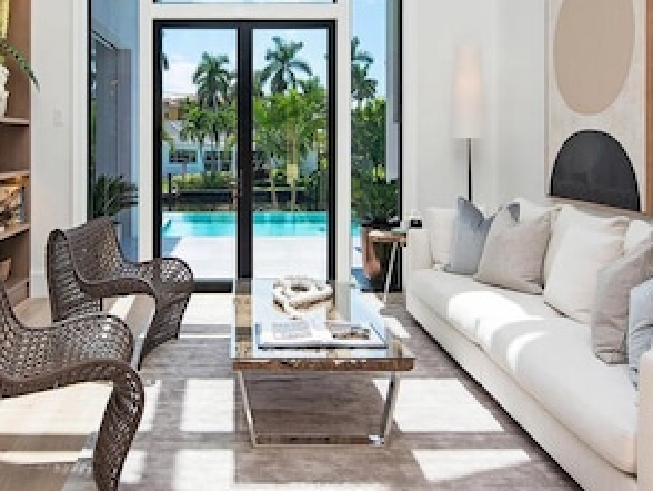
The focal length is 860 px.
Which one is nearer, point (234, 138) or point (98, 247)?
point (98, 247)

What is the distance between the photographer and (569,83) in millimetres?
5160

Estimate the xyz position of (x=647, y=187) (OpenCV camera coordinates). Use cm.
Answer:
(154, -29, 432)

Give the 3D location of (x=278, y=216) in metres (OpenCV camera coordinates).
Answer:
(-0.38, -0.23, 6.72)

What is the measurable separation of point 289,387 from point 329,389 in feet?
0.61

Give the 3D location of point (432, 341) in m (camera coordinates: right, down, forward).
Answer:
(0.59, 0.53, 5.10)

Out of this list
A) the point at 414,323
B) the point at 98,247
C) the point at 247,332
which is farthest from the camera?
the point at 414,323

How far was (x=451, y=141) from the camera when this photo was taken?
6604 mm

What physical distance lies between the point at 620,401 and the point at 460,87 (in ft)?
12.5

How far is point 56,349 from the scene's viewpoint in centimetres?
306

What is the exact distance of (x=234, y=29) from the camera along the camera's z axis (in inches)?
254

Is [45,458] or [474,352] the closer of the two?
[45,458]

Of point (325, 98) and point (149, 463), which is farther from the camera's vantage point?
point (325, 98)

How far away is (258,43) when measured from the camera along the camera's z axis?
6.49 meters

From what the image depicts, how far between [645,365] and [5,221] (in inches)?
181

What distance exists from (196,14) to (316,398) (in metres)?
3.59

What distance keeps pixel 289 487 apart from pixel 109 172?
4132mm

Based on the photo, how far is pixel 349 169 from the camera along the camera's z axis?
6.64 meters

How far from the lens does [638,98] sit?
437cm

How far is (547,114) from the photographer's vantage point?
555cm

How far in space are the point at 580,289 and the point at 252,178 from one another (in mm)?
3219

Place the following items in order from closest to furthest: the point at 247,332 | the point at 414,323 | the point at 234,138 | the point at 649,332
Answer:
the point at 649,332, the point at 247,332, the point at 414,323, the point at 234,138

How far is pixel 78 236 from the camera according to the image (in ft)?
14.6
